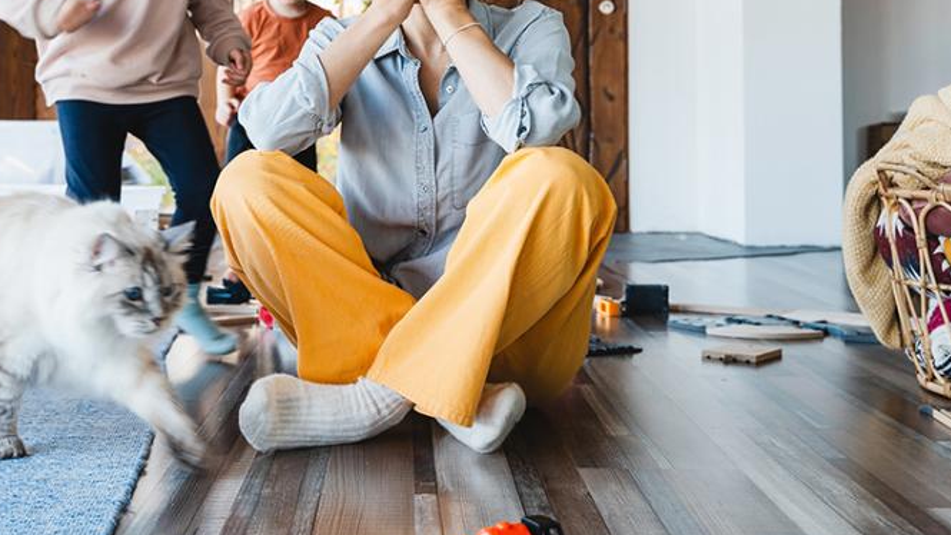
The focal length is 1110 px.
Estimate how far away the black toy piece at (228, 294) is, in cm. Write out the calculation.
Edge pixels: (206, 293), (251, 295)
Real size ≈ 11.5 cm
Size in the image = √((251 - 206)² + (295 - 293)²) = 45 px
Depth = focal length · real size / size in the image = 1110 · 11.5 / 45 = 283.7 cm
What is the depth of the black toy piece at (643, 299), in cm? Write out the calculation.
Edge pixels: (622, 302), (669, 302)
Real size ≈ 11.2 cm
Size in the image = 669 - 622 = 47 px
Depth = focal length · real size / size in the image = 1110 · 11.2 / 47 = 264.5 cm
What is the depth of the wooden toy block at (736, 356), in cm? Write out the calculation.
Edge pixels: (701, 354), (782, 357)
Real size ≈ 14.9 cm
Size in the image = √((782 - 701)² + (357 - 354)²) = 81 px
Depth = focal length · real size / size in the image = 1110 · 14.9 / 81 = 204.2 cm
